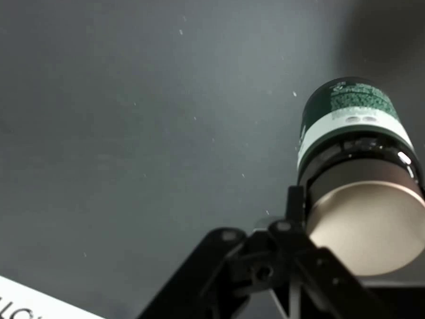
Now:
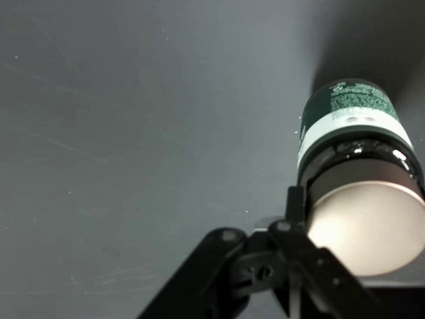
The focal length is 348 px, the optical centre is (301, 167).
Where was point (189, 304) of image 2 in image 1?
on the gripper
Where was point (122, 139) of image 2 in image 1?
[20, 16]
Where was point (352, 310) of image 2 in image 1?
on the gripper
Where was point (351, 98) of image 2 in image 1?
moved
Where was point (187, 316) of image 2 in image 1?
on the gripper
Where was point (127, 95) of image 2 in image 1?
out of view
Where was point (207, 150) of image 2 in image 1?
[102, 40]
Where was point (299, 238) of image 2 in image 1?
on the gripper
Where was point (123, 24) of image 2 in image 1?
out of view
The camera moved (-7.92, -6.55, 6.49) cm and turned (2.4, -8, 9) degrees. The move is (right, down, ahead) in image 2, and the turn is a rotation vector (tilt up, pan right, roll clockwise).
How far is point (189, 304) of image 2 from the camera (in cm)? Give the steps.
Match in image 1: it moves with the camera, so can't triangulate
Estimated depth ≈ 8.6 cm
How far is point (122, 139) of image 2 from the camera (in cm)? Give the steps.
Match in image 1: (20, 16)
Lens distortion: small
With the camera's turn undone = (20, 16) rotated by (-2.4, 8, -9) degrees = (79, 83)
Parallax in y = 83 - 139 = -56 px
Pixels from centre = 83 - 167 = -84 px
Depth = (focal length · move down - pixels from centre · move ahead) / parallax = (348 · (-6.55) - (-84) · 6.49) / (-56) = (-2279.4 - (-545.16)) / (-56) = -1734.24 / (-56) = 31.0 cm
